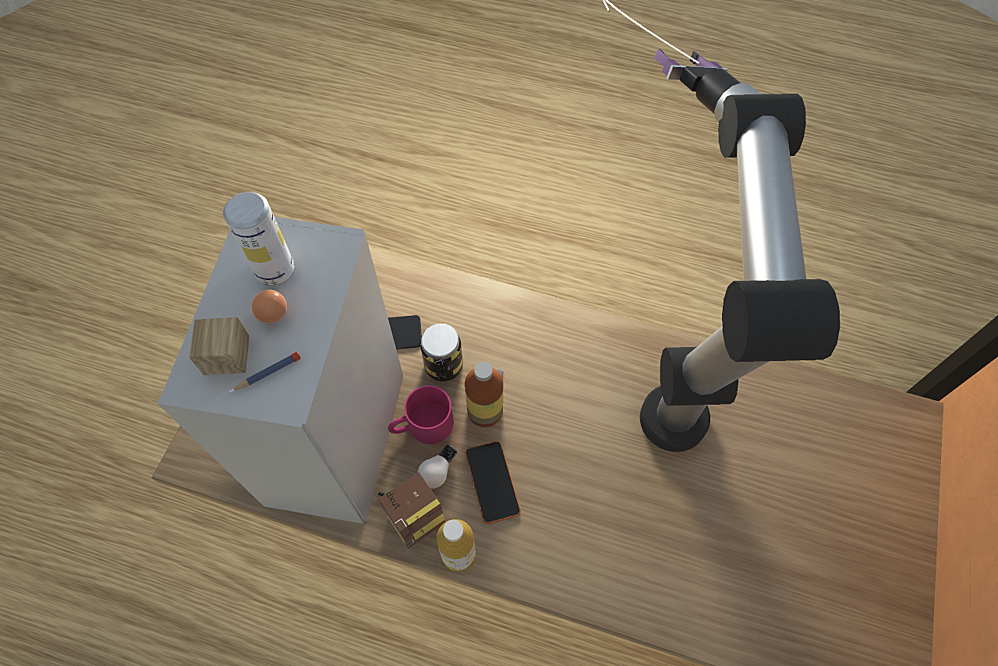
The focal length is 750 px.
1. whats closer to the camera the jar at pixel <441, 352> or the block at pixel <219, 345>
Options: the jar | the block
the block
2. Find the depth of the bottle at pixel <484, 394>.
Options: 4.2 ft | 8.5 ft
4.2 ft
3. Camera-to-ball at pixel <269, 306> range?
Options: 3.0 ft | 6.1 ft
3.0 ft
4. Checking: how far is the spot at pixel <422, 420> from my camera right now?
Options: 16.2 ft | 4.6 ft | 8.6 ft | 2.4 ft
4.6 ft
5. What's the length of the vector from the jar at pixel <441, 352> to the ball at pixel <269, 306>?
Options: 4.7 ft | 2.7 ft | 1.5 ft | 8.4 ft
1.5 ft
